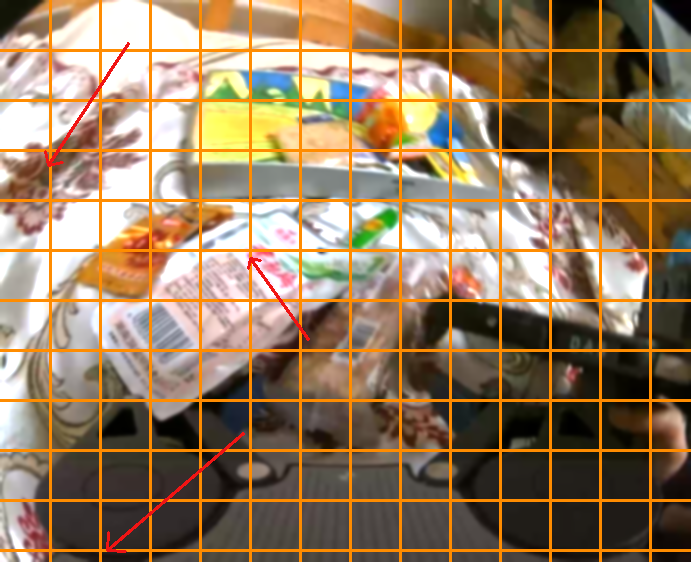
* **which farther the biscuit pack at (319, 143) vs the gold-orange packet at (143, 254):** the biscuit pack
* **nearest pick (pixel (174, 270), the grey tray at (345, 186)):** pixel (174, 270)
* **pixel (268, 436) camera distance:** 14.1 cm
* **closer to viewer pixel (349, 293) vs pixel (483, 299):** pixel (349, 293)
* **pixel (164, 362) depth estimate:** 12.8 cm
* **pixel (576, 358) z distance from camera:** 12.4 cm
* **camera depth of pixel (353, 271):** 18.9 cm
